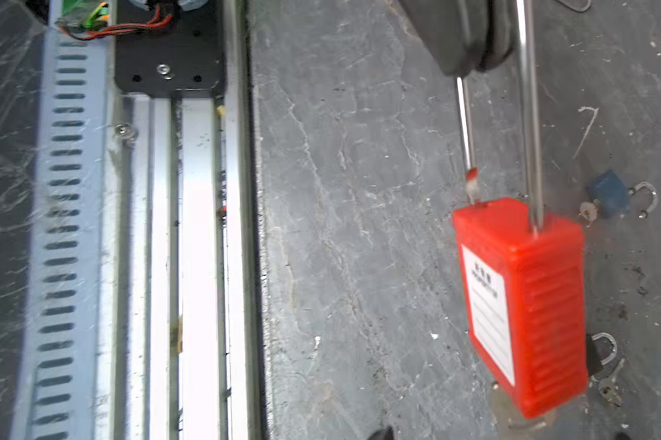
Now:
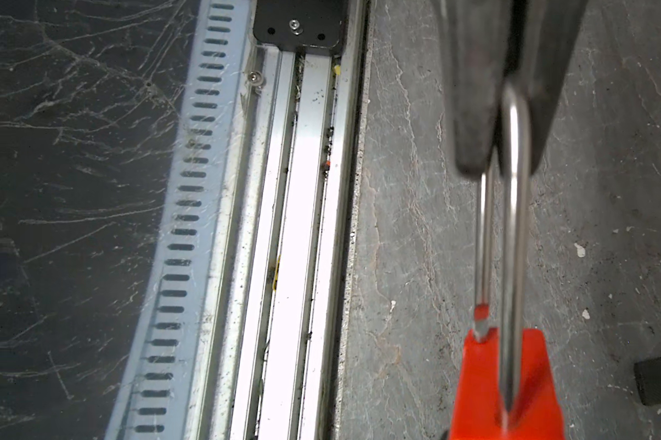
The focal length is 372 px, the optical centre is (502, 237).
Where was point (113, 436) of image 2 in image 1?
out of view
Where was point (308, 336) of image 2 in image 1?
[227, 393]
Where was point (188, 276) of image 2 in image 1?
[71, 359]
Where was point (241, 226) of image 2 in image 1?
[129, 291]
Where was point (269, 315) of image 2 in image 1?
[178, 380]
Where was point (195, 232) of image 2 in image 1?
[72, 308]
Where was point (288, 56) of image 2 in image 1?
[162, 103]
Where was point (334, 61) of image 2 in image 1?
[217, 102]
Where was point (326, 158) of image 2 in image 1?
[222, 204]
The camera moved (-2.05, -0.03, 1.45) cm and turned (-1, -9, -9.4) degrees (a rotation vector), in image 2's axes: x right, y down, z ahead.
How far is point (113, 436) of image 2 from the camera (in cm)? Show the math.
In image 1: out of view, so can't triangulate
Depth by eye ~ 25.4 cm
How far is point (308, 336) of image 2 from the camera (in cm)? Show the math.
In image 1: (227, 393)
Lens distortion: small, but non-square pixels can throw off triangulation
Depth by eye ~ 29.0 cm
